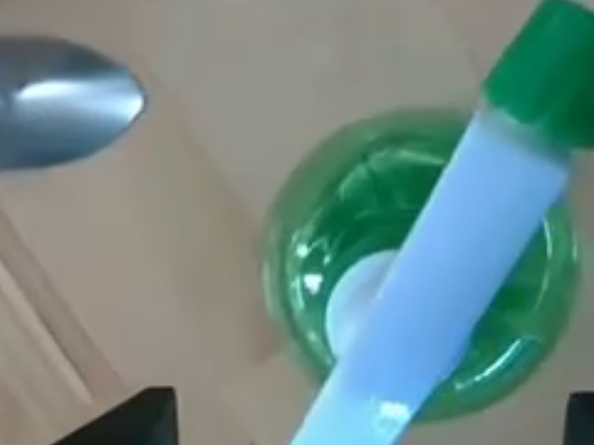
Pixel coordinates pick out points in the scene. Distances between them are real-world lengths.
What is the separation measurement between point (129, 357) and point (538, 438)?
0.14 m

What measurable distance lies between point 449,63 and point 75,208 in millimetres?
137

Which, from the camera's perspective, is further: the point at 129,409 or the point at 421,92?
the point at 421,92

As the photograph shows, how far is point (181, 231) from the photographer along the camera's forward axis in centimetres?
27.9

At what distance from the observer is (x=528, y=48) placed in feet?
0.31

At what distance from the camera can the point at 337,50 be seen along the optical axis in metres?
0.26

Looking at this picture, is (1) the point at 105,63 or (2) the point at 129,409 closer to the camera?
(2) the point at 129,409

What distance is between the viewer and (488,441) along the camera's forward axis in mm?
260

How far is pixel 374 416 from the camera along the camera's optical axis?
12.6cm

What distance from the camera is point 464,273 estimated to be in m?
0.11

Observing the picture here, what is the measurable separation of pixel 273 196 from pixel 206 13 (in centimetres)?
6.4

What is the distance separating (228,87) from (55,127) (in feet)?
0.21

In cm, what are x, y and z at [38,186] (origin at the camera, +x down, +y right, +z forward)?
(-1.2, -9.3, 28.9)

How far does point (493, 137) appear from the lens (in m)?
0.10

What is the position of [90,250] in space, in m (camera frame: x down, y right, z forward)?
(0.011, -0.074, 0.287)

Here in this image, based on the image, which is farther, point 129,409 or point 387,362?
point 387,362

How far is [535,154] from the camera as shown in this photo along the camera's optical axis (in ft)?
0.31

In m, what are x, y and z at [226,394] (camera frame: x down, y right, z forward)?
(0.061, -0.025, 0.279)

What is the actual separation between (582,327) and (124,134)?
16.5cm

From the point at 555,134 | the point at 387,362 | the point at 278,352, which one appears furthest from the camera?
the point at 278,352

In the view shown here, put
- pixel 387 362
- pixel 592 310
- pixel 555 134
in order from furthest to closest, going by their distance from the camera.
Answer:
pixel 592 310, pixel 387 362, pixel 555 134

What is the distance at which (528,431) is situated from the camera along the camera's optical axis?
25.7cm

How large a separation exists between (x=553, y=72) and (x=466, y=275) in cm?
3.0
